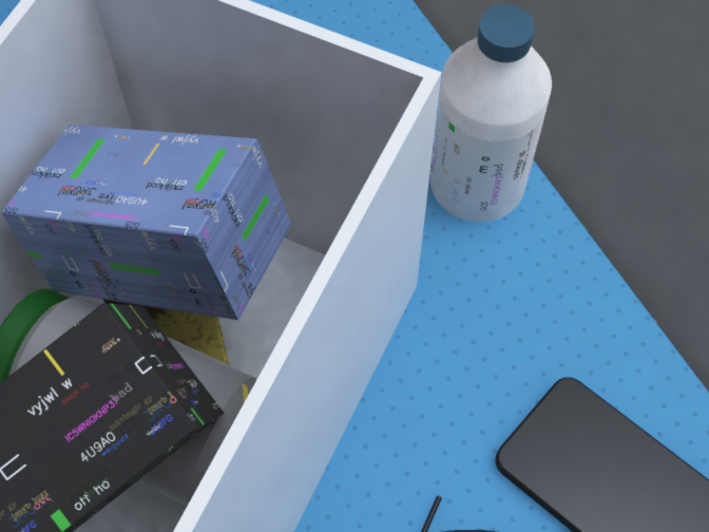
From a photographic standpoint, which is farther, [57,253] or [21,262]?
[21,262]

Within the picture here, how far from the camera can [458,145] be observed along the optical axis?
658 millimetres

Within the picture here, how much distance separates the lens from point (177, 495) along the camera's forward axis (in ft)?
1.813

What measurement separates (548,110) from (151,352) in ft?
3.350

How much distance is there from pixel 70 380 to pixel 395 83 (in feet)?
0.663

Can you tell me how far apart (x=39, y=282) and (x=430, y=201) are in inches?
10.14

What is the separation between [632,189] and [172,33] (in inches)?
33.72

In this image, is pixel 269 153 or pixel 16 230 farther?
pixel 269 153

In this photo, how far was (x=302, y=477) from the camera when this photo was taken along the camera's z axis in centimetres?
58.3

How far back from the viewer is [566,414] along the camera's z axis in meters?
0.653

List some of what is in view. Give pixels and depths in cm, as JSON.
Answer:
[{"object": "bottle", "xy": [490, 117], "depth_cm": 62.4}, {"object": "box", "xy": [152, 219], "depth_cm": 51.7}]

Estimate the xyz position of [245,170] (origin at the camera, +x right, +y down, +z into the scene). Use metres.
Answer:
(-0.053, -0.047, 0.534)

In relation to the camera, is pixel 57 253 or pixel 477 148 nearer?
pixel 57 253

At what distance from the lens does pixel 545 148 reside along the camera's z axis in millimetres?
1473

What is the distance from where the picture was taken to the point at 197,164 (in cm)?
53.8

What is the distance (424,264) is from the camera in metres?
0.709

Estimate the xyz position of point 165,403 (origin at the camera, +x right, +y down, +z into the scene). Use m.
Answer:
(-0.080, 0.058, 0.463)

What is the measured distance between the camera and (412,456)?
0.649 meters
